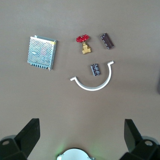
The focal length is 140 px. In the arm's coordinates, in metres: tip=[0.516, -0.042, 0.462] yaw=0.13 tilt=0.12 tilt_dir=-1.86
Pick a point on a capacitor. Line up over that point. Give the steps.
Capacitor: pixel (96, 69)
Where the gripper would land: (93, 66)
Error right in the image ≈ 0.011 m
Error up in the image ≈ -0.015 m
Image right, in the arm's axes = (cos(yaw), sin(yaw)) = (cos(0.13), sin(0.13)) = (0.992, 0.130)
Image up, in the arm's axes = (-sin(yaw), cos(yaw)) = (-0.130, 0.992)
Move = error right * image right + error up * image up = 0.011 * (0.992, 0.130) + (-0.015) * (-0.130, 0.992) = (0.013, -0.013) m
Goal = tip + move = (0.516, -0.042) + (0.013, -0.013) = (0.529, -0.055) m
Length of the move = sqrt(0.013^2 + (-0.013)^2) = 0.018 m
Lined up before moving (within 0.02 m)? 0.018 < 0.02, so yes
